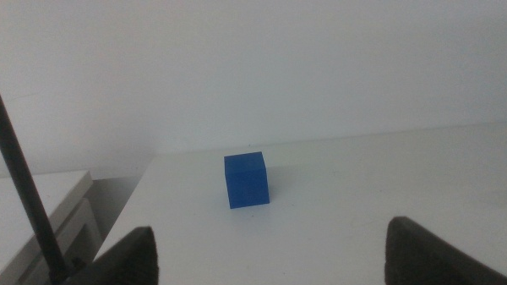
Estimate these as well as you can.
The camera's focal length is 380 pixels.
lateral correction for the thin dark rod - Left
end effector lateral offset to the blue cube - Left: 2 centimetres
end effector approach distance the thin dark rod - 27 centimetres
